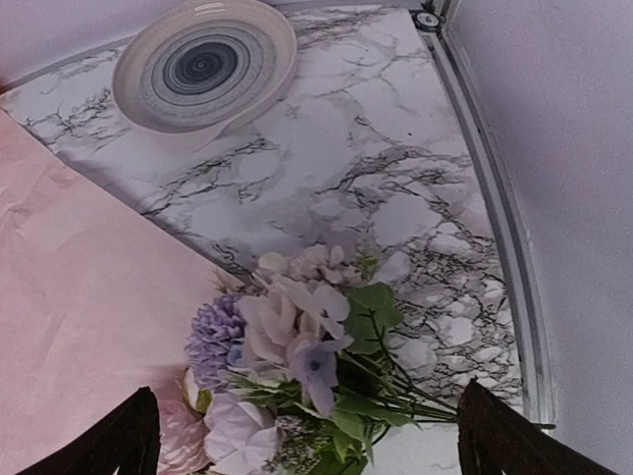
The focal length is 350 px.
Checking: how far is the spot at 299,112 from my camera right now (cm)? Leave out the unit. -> 29.7
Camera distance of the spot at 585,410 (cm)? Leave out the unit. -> 22.2
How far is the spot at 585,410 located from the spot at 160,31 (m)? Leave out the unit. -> 0.561
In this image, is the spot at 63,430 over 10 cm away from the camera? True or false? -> True.
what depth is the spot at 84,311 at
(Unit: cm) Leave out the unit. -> 24.5
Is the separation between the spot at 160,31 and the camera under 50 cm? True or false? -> True.
